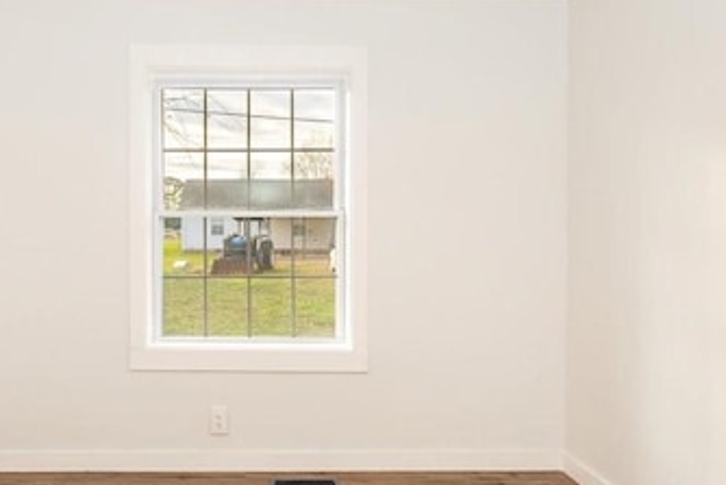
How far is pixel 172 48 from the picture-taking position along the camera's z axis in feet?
11.1

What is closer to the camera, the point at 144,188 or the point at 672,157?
the point at 672,157

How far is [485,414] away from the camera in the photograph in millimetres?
3654

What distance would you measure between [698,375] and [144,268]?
236cm

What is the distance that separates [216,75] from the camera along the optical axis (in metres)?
3.48

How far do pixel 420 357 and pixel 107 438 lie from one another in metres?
1.59

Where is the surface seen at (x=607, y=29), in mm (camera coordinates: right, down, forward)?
(1038, -926, 3277)

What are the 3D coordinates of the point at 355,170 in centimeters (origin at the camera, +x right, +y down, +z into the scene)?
(-5, -35, 353)

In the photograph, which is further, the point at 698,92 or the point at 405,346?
the point at 405,346

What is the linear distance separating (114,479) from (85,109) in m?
1.78

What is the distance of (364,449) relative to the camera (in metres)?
3.56

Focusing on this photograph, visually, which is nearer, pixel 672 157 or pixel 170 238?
pixel 672 157

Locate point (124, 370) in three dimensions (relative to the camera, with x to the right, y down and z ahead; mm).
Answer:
(-1169, 628, 3386)

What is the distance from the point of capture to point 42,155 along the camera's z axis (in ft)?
10.8

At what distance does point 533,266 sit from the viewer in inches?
145

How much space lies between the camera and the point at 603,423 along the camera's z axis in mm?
3331

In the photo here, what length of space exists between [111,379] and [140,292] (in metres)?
0.45

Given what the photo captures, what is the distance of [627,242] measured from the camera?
10.3 feet

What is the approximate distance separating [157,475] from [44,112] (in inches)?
72.4

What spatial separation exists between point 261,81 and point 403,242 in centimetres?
107

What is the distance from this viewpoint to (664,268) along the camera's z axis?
2869 mm
